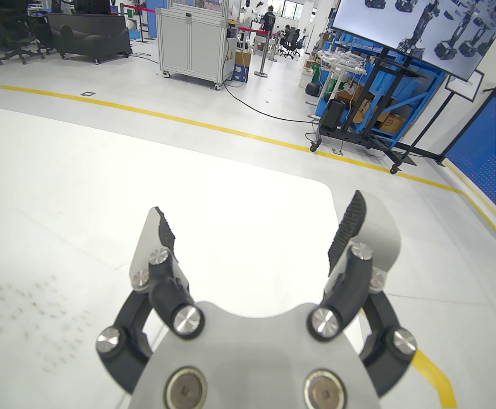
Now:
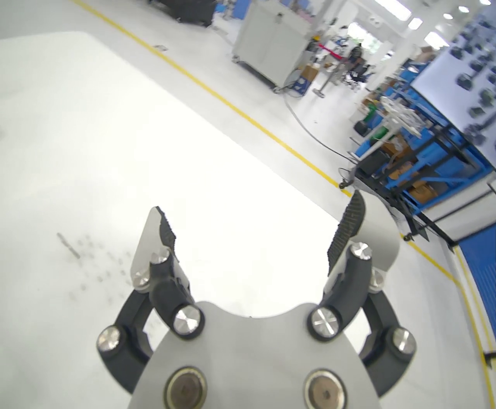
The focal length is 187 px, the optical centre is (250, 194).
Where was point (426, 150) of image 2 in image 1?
[376, 82]
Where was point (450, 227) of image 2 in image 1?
[431, 144]
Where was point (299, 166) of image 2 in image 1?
[264, 147]
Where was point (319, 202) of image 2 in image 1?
[296, 172]
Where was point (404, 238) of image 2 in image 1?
[391, 171]
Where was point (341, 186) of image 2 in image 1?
[312, 150]
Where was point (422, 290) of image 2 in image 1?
[428, 212]
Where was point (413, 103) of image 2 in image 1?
[350, 46]
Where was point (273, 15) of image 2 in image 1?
[183, 18]
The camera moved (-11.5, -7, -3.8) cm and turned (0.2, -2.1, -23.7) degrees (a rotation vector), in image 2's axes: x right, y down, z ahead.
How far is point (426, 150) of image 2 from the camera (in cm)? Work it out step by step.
In image 1: (376, 82)
Lens distortion: too large to triangulate
Estimated depth ≈ 209.6 cm
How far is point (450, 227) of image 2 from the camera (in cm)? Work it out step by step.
In image 1: (431, 144)
Lens distortion: too large to triangulate
Estimated depth ≈ 241.1 cm
